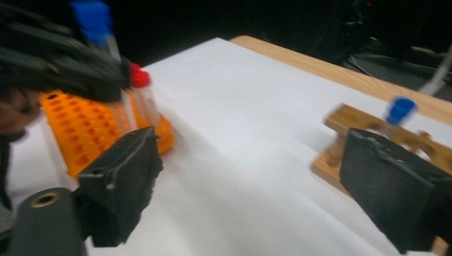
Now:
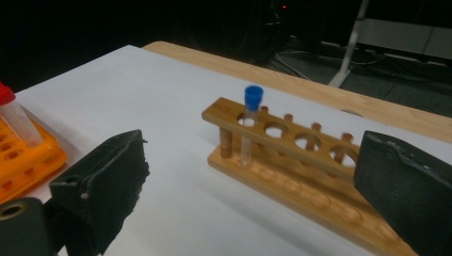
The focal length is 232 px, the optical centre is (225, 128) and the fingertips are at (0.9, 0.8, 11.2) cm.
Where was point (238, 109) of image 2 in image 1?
[365, 119]
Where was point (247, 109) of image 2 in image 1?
[387, 122]
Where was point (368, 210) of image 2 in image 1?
out of view
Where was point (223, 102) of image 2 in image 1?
[347, 110]
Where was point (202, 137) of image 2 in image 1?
[300, 139]
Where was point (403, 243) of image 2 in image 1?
out of view
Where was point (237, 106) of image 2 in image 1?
[363, 115]
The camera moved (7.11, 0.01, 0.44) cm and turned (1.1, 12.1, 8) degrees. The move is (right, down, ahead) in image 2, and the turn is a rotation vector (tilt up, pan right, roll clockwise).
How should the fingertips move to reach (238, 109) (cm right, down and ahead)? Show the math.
Same point in image 1: (365, 119)
Lens distortion: small
Corrected for the turn = (365, 119) rotated by (-1.1, -12.1, -8) degrees = (303, 110)
Shift in x = 303 − 238 = 65 px
Pixels from centre = 303 − 225 = 78 px
Depth = (focal length × move right − pixels from centre × move ahead) ÷ shift = (232 × 7.11 − 78 × 0.44) ÷ 65 = (1649.52 − 34.32) ÷ 65 = 1615.2 ÷ 65 = 24.8 cm
Right of the camera = (x − centre x) × depth ÷ focal length = (238 − 225) × 24.8 ÷ 232 = 1.4 cm
Down from the camera = (y − centre y) × depth ÷ focal length = (109 − 128) × 24.8 ÷ 232 = -2.0 cm
From the fingertips = (right, down, depth) − fingertips = (1.4, -2.0, 24.8) − (0.9, 0.8, 11.2) = (0.5, -2.8, 13.6) cm
Between the fingers? no
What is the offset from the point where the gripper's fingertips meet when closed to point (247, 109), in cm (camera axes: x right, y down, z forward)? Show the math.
Same point in image 1: (387, 122)
Lens distortion: small
Corrected for the turn = (387, 122) rotated by (-1.1, -12.1, -8) degrees = (321, 110)
Shift in x = 321 − 247 = 74 px
Pixels from centre = 321 − 225 = 96 px
Depth = (focal length × move right − pixels from centre × move ahead) ÷ shift = (232 × 7.11 − 96 × 0.44) ÷ 74 = (1649.52 − 42.24) ÷ 74 = 1607.28 ÷ 74 = 21.7 cm
Right of the camera = (x − centre x) × depth ÷ focal length = (247 − 225) × 21.7 ÷ 232 = 2.1 cm
Down from the camera = (y − centre y) × depth ÷ focal length = (109 − 128) × 21.7 ÷ 232 = -1.8 cm
From the fingertips = (right, down, depth) − fingertips = (2.1, -1.8, 21.7) − (0.9, 0.8, 11.2) = (1.2, -2.6, 10.5) cm
Between the fingers? no
